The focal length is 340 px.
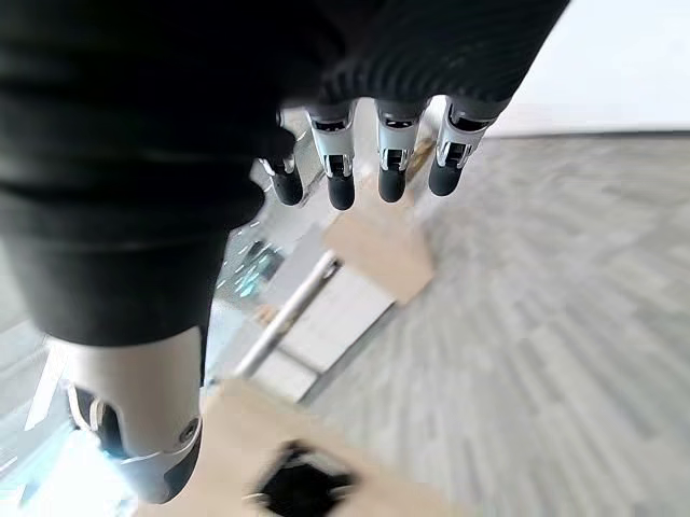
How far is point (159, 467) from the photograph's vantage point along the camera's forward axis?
0.261 ft

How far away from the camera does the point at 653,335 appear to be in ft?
2.718

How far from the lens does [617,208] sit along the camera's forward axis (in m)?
1.165

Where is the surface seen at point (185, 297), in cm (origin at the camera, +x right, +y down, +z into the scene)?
(-2.4, 0.4, 5.7)

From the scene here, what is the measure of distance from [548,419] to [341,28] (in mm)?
1126

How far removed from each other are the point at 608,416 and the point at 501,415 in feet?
0.966

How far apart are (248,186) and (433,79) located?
5.7cm

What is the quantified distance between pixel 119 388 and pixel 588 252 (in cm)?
143.1

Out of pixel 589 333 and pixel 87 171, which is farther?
pixel 589 333

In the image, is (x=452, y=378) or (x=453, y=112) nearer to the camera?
(x=453, y=112)

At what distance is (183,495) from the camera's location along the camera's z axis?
0.175 meters

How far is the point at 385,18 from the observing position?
0.067 metres

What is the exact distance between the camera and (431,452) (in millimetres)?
1185

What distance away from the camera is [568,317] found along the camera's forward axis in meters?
1.066

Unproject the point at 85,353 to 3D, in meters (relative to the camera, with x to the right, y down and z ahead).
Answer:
(-0.039, 0.013, 0.055)

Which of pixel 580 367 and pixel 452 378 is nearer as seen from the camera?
pixel 580 367

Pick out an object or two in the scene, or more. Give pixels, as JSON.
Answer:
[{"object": "catch", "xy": [303, 486]}]

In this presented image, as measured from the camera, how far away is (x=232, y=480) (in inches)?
6.53
